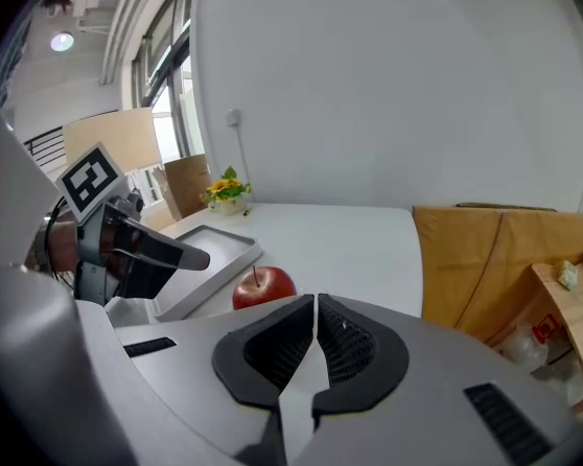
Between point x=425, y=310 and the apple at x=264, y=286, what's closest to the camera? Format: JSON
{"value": "apple at x=264, y=286"}
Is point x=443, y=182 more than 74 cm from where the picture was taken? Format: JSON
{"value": false}
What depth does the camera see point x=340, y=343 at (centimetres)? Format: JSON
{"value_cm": 8.0}
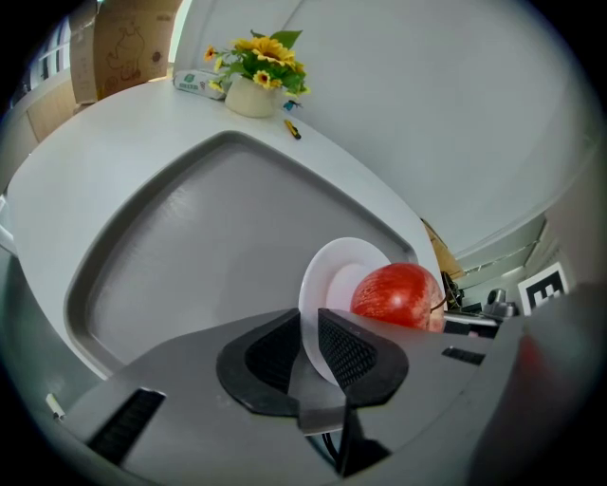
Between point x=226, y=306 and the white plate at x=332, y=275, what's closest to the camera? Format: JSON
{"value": "point x=226, y=306"}
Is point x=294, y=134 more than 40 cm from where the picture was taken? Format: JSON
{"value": false}
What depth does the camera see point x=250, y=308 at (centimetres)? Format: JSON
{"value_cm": 9.8}
